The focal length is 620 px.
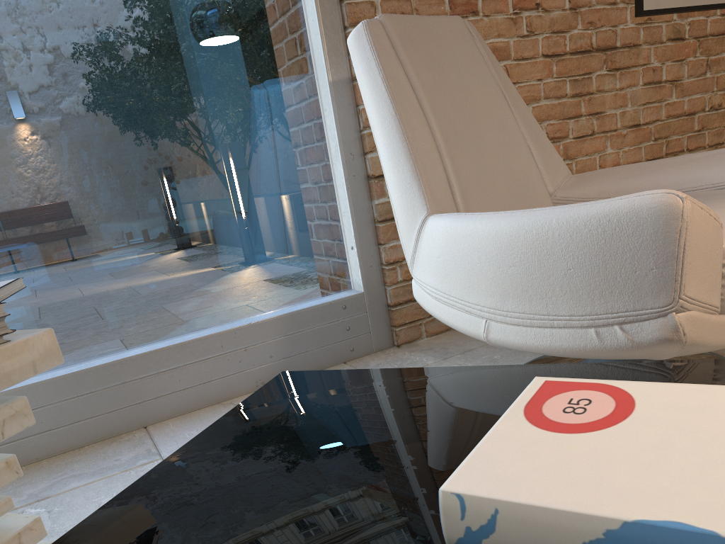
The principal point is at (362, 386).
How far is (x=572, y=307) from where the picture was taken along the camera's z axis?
1083 mm

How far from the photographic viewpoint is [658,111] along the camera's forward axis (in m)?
2.55

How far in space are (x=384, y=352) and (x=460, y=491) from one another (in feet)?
5.72

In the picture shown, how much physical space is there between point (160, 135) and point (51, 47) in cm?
33

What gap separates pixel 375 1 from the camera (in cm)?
190

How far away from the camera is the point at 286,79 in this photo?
6.32 feet

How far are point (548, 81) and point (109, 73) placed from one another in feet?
4.96

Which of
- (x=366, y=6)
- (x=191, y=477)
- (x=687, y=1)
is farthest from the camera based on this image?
(x=687, y=1)

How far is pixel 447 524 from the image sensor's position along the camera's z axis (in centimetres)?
50

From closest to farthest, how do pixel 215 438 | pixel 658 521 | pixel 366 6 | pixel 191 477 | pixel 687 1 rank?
pixel 658 521 → pixel 191 477 → pixel 215 438 → pixel 366 6 → pixel 687 1

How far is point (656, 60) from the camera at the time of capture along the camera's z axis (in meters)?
2.48

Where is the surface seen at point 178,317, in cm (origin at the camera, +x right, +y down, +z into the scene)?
(-58, -22, 194)

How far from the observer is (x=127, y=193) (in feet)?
5.88

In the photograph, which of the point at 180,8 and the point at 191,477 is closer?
the point at 191,477

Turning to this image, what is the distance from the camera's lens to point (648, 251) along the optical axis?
963 millimetres

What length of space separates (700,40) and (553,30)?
2.67 ft

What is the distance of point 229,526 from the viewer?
0.61 m

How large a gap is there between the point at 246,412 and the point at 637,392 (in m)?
0.53

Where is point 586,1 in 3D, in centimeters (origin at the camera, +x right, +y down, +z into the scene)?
(82, -141, 226)

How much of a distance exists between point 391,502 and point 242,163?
1.60 meters

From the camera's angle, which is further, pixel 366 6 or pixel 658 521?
pixel 366 6

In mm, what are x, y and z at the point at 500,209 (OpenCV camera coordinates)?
(375, -485, 1683)

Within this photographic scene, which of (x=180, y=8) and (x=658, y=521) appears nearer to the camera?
(x=658, y=521)
